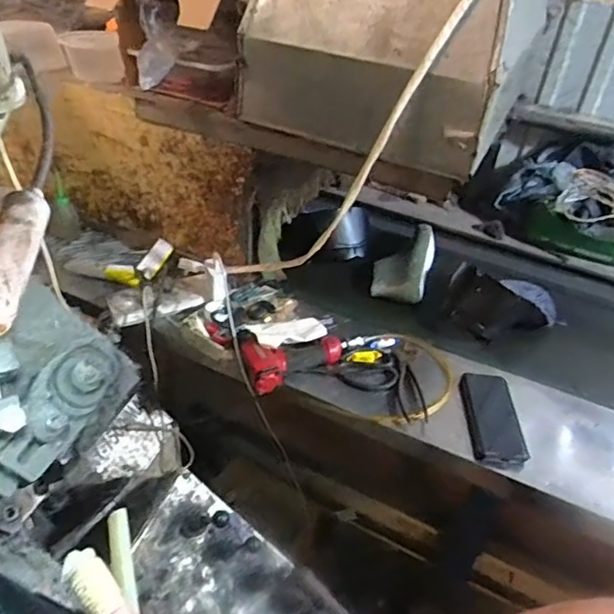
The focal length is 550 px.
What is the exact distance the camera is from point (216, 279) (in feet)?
3.46

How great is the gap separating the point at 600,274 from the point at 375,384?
26.94 inches

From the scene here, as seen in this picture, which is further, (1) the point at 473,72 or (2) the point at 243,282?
(2) the point at 243,282

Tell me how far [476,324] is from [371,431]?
334mm

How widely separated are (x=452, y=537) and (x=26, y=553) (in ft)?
3.88

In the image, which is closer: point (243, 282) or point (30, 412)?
point (30, 412)

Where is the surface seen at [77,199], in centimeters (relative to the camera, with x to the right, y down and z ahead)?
(-53.3, -25.1, 124.8)

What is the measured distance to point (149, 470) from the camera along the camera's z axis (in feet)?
3.44

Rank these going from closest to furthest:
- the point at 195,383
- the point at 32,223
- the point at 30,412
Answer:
the point at 32,223 < the point at 30,412 < the point at 195,383

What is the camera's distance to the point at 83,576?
0.33 metres

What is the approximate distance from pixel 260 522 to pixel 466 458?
28.29 inches

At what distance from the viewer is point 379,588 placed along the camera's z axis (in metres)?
1.51

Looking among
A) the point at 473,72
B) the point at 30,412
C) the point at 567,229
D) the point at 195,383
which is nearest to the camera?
the point at 30,412

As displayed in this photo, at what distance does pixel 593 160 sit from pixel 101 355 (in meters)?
1.24

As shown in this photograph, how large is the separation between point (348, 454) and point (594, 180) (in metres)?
0.92

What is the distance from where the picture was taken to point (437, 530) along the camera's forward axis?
4.650 ft

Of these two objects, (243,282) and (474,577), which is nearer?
(243,282)

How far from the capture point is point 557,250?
134.0cm

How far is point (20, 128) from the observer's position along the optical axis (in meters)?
1.20

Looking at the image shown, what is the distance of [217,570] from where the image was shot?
77.9 centimetres

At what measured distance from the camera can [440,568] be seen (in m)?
1.43

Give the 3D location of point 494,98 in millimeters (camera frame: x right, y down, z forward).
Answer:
(279, -310, 800)

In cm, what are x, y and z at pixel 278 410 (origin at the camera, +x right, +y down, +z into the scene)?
(-8.3, 29.2, 157.2)
